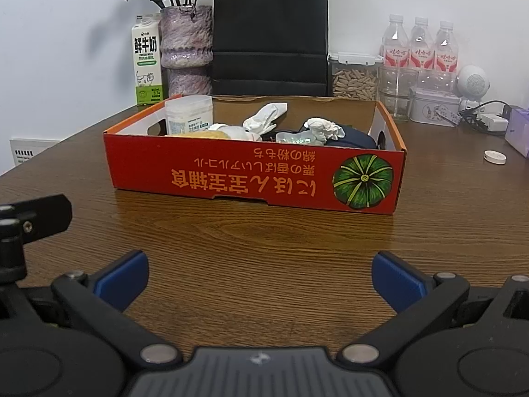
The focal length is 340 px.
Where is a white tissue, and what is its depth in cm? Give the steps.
Location: (323, 129)
Edge pixels: (313, 117), (336, 139)
Size in the image = √((336 − 313)² + (139 − 117)²) = 32 px
Actual size ≈ 3.8 cm
Distance = focal length × actual size / size in the image = 340 × 3.8 / 32 = 40.4 cm
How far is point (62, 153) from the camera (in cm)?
52.1
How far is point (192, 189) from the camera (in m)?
0.37
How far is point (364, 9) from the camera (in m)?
0.72
